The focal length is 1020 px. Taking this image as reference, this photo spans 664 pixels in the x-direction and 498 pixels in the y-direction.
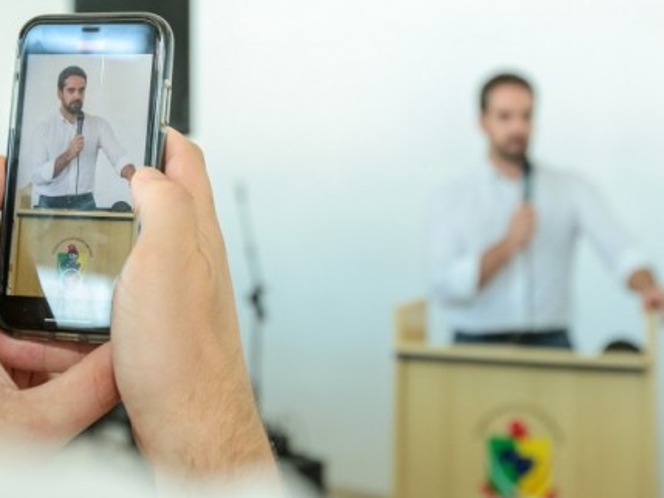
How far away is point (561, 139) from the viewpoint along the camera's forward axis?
187cm

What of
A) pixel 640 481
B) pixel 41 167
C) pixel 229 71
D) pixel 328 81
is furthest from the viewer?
pixel 328 81

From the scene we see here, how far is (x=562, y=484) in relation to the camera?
1.56 metres

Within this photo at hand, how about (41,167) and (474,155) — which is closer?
(41,167)

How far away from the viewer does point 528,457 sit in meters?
1.59

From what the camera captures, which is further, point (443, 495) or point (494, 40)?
point (494, 40)

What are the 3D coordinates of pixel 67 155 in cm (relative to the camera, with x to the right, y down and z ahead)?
(-7, -2, 27)

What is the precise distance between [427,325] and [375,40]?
0.53 m

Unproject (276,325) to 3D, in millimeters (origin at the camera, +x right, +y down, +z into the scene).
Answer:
(-96, 132, 1749)

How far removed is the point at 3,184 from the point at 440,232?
1.67m

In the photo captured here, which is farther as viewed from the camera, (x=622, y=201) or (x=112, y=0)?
(x=622, y=201)

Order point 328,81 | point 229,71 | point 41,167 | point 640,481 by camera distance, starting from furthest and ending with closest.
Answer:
point 328,81 > point 640,481 > point 229,71 > point 41,167

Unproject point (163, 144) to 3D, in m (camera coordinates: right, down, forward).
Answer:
(-0.04, -0.03, 0.27)

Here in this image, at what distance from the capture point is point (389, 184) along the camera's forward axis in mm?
2016

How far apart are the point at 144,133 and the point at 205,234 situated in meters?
0.03

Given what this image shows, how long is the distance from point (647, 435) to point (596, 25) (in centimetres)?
73

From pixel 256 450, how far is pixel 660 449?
5.01 ft

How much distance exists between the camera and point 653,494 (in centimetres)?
152

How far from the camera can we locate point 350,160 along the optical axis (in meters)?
2.00

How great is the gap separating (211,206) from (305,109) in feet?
4.97

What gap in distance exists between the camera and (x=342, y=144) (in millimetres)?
1996

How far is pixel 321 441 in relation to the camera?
2.06 metres

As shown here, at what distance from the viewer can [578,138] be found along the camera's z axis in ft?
6.07
